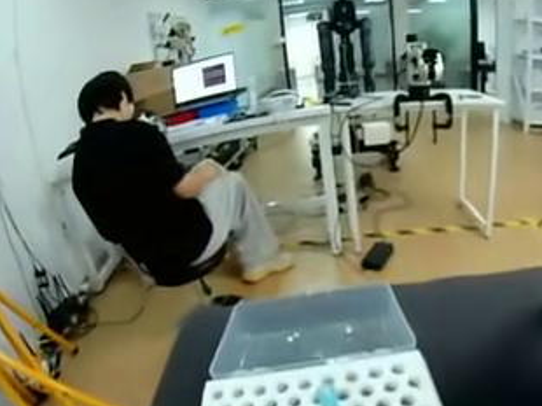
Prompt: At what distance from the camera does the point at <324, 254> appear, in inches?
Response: 74.9

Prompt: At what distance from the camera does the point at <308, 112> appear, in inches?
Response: 61.6

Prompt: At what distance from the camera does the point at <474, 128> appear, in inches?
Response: 150.1

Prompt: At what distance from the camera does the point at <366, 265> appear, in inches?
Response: 65.9

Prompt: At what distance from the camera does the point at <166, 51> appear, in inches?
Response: 155.0

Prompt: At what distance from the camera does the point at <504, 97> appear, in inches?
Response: 157.0

